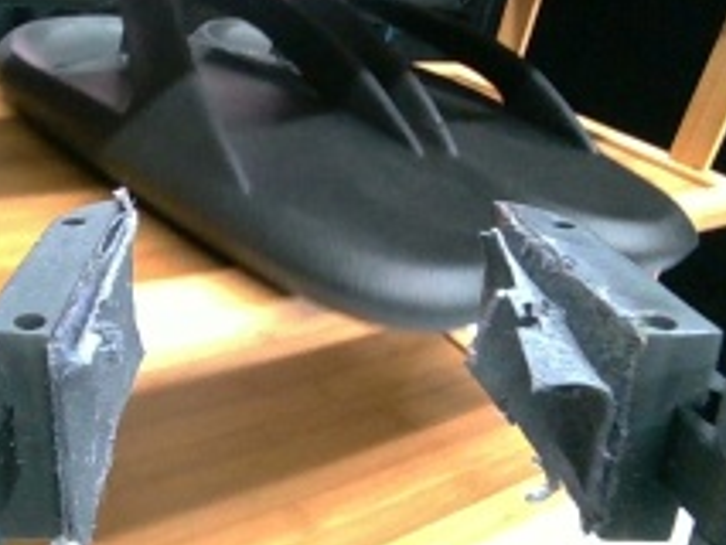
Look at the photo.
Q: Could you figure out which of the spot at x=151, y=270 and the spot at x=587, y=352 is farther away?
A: The spot at x=151, y=270, by depth.
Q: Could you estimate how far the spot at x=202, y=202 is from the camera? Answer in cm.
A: Looks like 21.5 cm.
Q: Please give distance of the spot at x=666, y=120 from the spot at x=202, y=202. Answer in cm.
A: That's roughly 126.2 cm.
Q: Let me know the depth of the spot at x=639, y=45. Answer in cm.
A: It's about 134.5 cm away.
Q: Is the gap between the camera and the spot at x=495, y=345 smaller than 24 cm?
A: yes
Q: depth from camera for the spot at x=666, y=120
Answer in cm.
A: Close to 132.4 cm.
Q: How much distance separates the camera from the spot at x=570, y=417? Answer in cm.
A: 8.4 cm.
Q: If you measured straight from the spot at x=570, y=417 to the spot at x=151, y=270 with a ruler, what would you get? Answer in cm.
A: That's roughly 15.4 cm.
